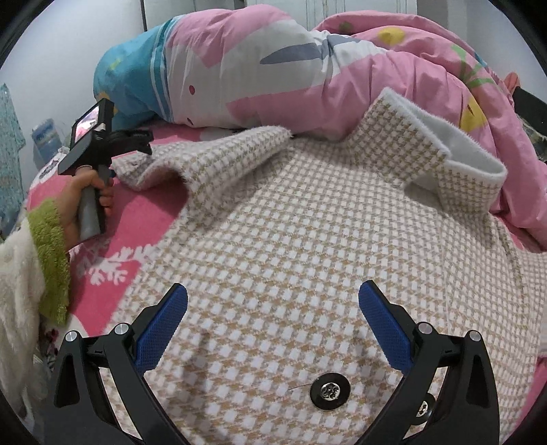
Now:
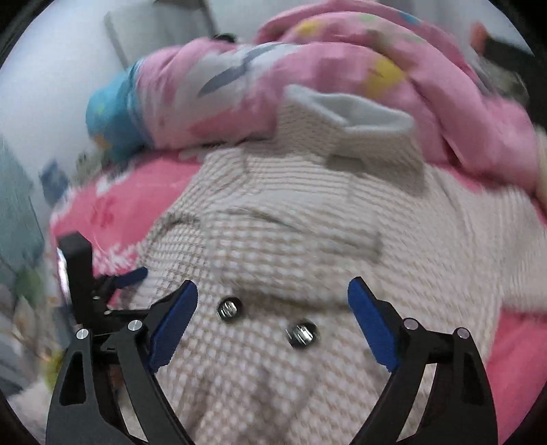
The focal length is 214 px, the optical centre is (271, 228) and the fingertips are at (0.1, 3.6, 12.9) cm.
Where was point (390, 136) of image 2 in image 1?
[485, 180]
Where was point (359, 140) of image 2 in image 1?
[451, 175]
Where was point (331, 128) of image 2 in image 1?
[429, 153]
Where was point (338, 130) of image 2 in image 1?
[437, 157]
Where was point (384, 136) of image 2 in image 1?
[479, 179]
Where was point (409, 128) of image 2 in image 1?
[503, 177]
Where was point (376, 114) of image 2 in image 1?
[474, 153]
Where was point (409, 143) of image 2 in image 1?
[495, 191]
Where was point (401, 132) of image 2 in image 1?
[496, 180]
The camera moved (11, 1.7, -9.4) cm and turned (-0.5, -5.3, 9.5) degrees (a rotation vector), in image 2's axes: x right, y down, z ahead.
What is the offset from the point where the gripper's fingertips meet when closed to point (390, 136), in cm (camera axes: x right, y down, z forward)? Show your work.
Match in image 1: (485, 180)
Lens distortion: too large to triangulate
Estimated depth ≈ 23.3 cm
Right of the camera ≈ 16.0 cm
Down from the camera ≈ -12.4 cm
Offset = (right, down, depth) − fingertips = (16.0, -12.4, 23.3) − (0.1, 3.6, 12.9) = (15.9, -16.0, 10.4) cm
If I closed now, would that point be between the fingertips? no
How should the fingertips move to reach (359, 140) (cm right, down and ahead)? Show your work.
Match in image 1: (451, 175)
Lens distortion: too large to triangulate
Estimated depth ≈ 26.7 cm
Right of the camera ≈ 12.5 cm
Down from the camera ≈ -12.6 cm
Offset = (right, down, depth) − fingertips = (12.5, -12.6, 26.7) − (0.1, 3.6, 12.9) = (12.4, -16.2, 13.8) cm
If I closed now, would that point be between the fingertips? no
